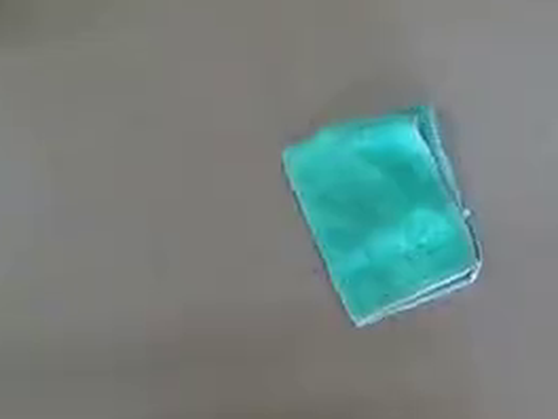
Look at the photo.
Tell me the distance from the camera to the surface at [53, 276]. Use centimetres.
68.9
Does the surface at [5, 233] fall at a range of less than 110 cm from the camera? Answer yes or no.
yes
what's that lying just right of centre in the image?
A folded teal-green cloth
What is the depth value of the folded green cloth near [379, 219] (centimetres)?
62.1
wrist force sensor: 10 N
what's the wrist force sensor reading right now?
The wrist force sensor reads 10 N.
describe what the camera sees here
A folded teal-green cloth with pale edges lies on a plain greyish-brown surface.
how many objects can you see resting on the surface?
There is one object on the surface.
Give the depth of the surface at [161, 11] relative to the camera. Use centimetres.
66.7
